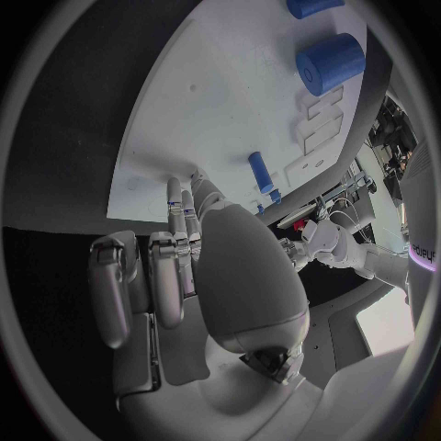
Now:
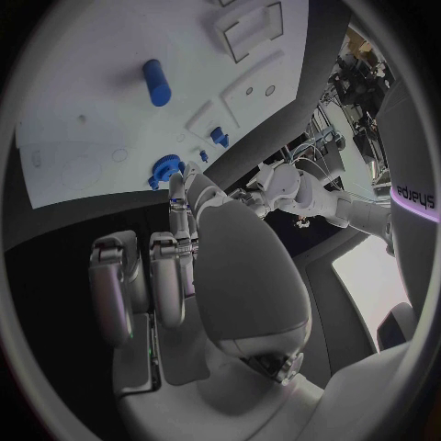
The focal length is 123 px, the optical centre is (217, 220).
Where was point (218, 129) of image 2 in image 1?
[276, 190]
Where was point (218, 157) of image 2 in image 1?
[266, 206]
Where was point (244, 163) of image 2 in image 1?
[284, 210]
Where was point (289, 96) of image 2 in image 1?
[332, 161]
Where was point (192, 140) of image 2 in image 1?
[255, 196]
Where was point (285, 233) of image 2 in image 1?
[311, 279]
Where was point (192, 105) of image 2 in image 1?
hidden
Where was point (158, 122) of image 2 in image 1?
[239, 184]
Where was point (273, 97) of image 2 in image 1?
[320, 167]
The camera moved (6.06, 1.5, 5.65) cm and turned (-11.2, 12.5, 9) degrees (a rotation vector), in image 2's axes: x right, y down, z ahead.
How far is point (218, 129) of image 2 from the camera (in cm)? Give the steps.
Same point in image 1: (276, 190)
Lens distortion: too large to triangulate
Depth ≈ 20.4 cm
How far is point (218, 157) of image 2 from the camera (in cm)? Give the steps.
Same point in image 1: (266, 206)
Lens distortion: too large to triangulate
Depth ≈ 33.5 cm
